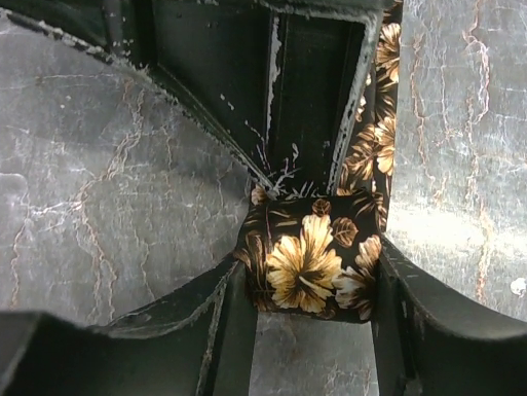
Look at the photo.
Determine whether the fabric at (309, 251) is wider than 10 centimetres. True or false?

False.

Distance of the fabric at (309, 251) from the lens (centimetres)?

12.0

